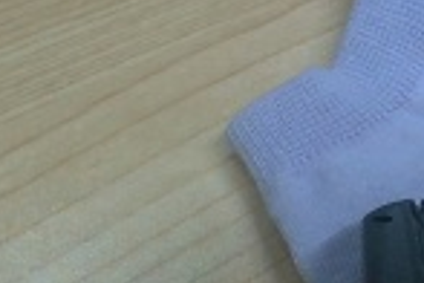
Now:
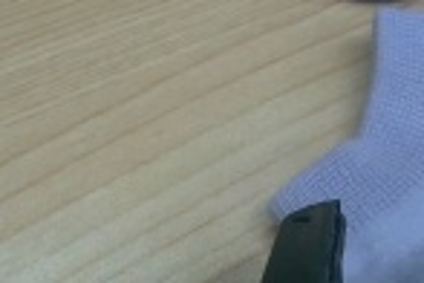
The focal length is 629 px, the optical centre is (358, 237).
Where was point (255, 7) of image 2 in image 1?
[214, 9]
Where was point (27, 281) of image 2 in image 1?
out of view
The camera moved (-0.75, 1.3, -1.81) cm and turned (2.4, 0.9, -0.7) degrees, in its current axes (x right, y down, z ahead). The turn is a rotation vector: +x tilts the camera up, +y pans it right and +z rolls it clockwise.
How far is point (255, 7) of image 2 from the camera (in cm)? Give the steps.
In image 1: (214, 9)
Lens distortion: small
With the camera's turn undone = (214, 9) rotated by (-2.4, -0.9, 0.7) degrees = (208, 36)
Disparity in x = 208 - 255 = -47 px
Pixels from centre = 208 - 358 = -150 px
Depth = (focal length · move right - pixels from centre · move ahead) / disparity = (629 · (-0.75) - (-150) · (-1.81)) / (-47) = (-471.75 - 271.5) / (-47) = -743.25 / (-47) = 15.8 cm
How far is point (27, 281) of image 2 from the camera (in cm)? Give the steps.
In image 1: out of view, so can't triangulate
Depth by eye ≈ 11.6 cm
